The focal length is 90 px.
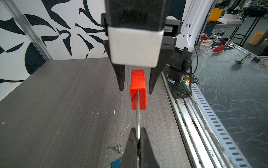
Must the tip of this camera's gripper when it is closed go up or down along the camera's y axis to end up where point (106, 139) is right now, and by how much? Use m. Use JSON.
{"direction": "down", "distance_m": 0.114}

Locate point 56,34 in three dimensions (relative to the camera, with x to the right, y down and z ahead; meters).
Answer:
(-0.503, -0.263, 0.578)

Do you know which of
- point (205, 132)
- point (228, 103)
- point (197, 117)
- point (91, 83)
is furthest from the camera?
point (91, 83)

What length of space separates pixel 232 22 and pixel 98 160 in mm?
1446

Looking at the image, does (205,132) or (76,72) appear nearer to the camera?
(205,132)

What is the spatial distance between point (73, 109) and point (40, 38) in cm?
55.3

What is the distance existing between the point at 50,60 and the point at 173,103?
787 mm

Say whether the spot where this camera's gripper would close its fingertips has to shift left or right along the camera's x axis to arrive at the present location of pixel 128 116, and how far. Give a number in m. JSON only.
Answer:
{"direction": "left", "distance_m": 0.031}

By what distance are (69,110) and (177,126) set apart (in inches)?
15.39

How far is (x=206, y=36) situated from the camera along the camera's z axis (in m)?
0.71

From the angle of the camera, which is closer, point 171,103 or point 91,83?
point 171,103

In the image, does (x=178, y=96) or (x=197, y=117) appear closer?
(x=197, y=117)

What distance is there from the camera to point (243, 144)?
254 mm

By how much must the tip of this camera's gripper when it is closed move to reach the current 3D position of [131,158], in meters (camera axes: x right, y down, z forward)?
(-0.003, -0.004, -0.034)

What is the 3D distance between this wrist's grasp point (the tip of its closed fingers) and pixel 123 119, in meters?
0.24

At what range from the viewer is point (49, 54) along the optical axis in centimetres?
64.3

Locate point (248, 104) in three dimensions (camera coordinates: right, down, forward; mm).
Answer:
(397, 82, 336)

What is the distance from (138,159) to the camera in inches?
2.45

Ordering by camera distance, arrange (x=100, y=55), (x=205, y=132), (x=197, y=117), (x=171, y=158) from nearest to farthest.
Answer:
(x=171, y=158) → (x=205, y=132) → (x=197, y=117) → (x=100, y=55)

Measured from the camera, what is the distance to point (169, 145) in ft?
0.87

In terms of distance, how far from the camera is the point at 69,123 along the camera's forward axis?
31.9 cm

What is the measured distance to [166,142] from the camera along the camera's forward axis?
0.27m

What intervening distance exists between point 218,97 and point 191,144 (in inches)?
8.56

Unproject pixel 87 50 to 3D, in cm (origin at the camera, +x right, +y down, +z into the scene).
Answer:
(-34.8, -19.5, 65.3)

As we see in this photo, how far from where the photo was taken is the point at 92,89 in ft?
1.39

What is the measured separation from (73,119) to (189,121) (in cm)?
39.6

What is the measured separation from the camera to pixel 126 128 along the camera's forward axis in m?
0.30
